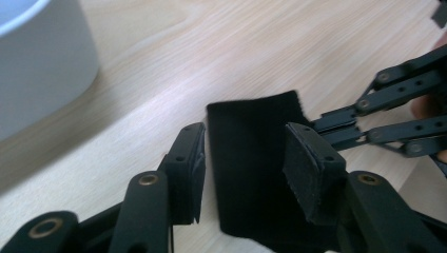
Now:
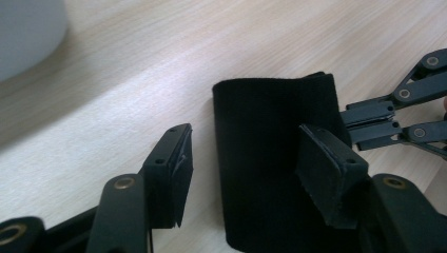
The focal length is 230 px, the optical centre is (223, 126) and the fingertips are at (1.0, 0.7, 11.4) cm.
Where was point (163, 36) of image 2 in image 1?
[169, 68]
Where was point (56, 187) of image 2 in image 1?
[92, 187]
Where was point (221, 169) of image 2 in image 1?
[215, 173]
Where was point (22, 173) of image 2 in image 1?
[69, 177]
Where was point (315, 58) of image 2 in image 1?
[296, 77]
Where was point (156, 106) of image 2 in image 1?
[165, 124]
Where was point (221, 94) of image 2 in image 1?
[215, 112]
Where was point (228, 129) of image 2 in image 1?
[220, 139]
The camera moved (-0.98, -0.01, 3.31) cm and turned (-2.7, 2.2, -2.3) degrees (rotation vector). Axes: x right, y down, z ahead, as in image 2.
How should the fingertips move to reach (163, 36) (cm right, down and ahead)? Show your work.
In image 1: (169, 68)
Lens distortion: small
With the camera's turn undone = (169, 68) rotated by (2.7, -2.2, 2.3) degrees = (161, 53)
Shift in y = 53 − 36 = 17 px
Pixels from centre = 53 − 126 = -73 px
Depth = (focal length × move down − pixels from centre × move ahead) ÷ shift = (230 × (-0.01) − (-73) × 3.31) ÷ 17 = (-2.3 − (-241.63)) ÷ 17 = 239.33 ÷ 17 = 14.1 cm
Right of the camera = (x − centre x) × depth ÷ focal length = (163 − 223) × 14.1 ÷ 230 = -3.7 cm
Down from the camera = (y − centre y) × depth ÷ focal length = (36 − 126) × 14.1 ÷ 230 = -5.5 cm
Offset = (right, down, depth) − fingertips = (-3.7, -5.5, 14.1) − (1.0, 0.7, 11.4) = (-4.7, -6.2, 2.7) cm
Is that point where the fingertips would close? no
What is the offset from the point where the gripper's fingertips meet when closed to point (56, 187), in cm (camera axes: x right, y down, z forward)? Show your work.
In image 1: (92, 187)
Lens distortion: small
With the camera's turn undone = (92, 187) rotated by (2.7, -2.2, 2.3) degrees = (79, 171)
Shift in x = 79 − 56 = 23 px
Pixels from centre = 79 − 223 = -144 px
Depth = (focal length × move right − pixels from centre × move ahead) ÷ shift = (230 × (-0.98) − (-144) × 3.31) ÷ 23 = (-225.4 − (-476.64)) ÷ 23 = 251.24 ÷ 23 = 10.9 cm
Right of the camera = (x − centre x) × depth ÷ focal length = (56 − 223) × 10.9 ÷ 230 = -7.9 cm
Down from the camera = (y − centre y) × depth ÷ focal length = (187 − 126) × 10.9 ÷ 230 = 2.9 cm
Offset = (right, down, depth) − fingertips = (-7.9, 2.9, 10.9) − (1.0, 0.7, 11.4) = (-8.9, 2.2, -0.5) cm
Is that point where the fingertips would close? no
